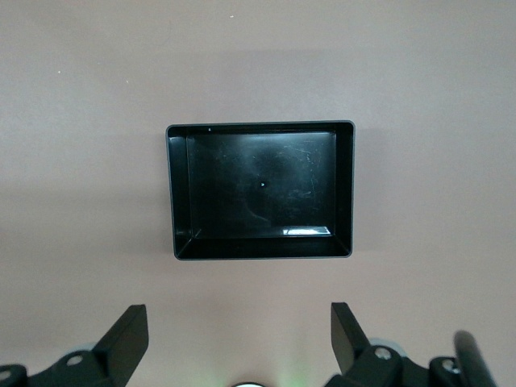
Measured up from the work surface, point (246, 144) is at 0 cm.
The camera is 64 cm above the work surface.
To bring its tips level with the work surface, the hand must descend 49 cm.
